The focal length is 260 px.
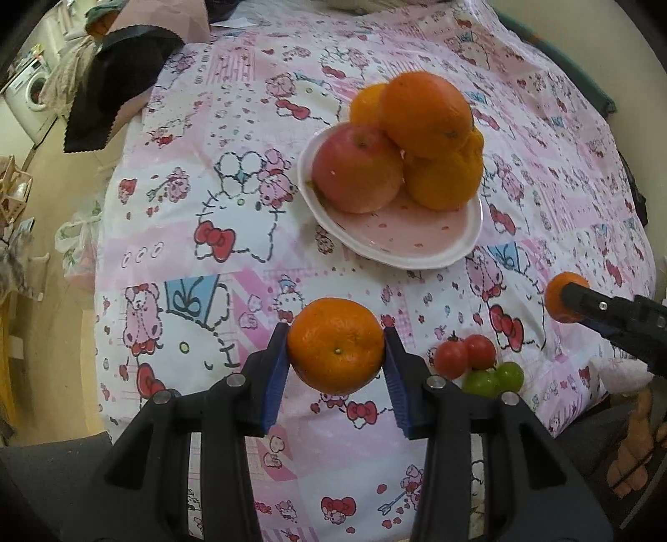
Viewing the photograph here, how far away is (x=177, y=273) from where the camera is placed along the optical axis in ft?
0.62

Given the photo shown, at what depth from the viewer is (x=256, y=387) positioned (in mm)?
75

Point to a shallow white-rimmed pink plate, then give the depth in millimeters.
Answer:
(421, 254), 225 millimeters

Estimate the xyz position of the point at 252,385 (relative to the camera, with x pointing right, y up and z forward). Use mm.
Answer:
(-27, -39, 75)

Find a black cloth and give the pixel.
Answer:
(110, 88)

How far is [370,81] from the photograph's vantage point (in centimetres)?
34.9

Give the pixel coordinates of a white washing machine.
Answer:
[31,89]

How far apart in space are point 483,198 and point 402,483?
32.1 centimetres

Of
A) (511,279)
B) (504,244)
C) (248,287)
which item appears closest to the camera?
(248,287)

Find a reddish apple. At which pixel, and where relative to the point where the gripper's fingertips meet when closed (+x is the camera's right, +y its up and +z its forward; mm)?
[356,171], offset (17, 109, 61)

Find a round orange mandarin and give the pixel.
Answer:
(336, 346)

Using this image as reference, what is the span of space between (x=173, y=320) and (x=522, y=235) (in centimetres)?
39.4

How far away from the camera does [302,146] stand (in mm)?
266

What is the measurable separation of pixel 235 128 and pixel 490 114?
43.3 cm

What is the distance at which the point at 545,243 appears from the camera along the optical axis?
10.40 inches

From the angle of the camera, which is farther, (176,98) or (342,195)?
(176,98)

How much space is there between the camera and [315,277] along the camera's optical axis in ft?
0.69

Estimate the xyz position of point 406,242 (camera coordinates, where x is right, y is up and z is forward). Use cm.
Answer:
(6.9, 2.4, 24.1)

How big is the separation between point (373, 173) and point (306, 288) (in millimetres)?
107

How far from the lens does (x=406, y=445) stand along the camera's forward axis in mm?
161

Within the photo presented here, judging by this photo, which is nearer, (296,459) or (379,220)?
(296,459)

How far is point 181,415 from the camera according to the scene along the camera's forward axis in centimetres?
6.1
